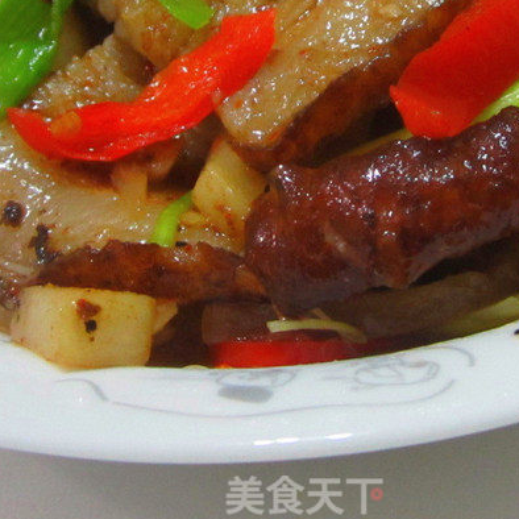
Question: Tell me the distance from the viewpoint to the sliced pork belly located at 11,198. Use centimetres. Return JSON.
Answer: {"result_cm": 24.8}

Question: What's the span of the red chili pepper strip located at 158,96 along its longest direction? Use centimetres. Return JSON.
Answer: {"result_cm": 4.2}

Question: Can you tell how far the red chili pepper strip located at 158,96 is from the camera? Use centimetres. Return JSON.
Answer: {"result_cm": 24.5}

